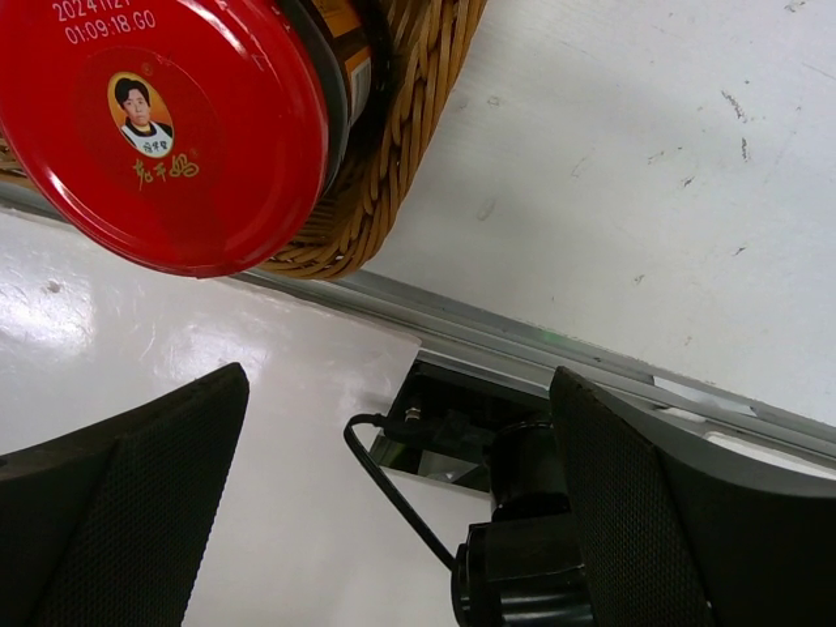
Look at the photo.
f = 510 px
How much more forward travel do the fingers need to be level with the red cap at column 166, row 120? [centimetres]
It's 0.8 cm.
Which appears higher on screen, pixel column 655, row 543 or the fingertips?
In the image, the fingertips appear higher than pixel column 655, row 543.
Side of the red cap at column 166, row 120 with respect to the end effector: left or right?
Hmm, left.
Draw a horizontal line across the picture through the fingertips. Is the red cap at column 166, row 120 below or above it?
In the picture, the red cap at column 166, row 120 is above the fingertips.
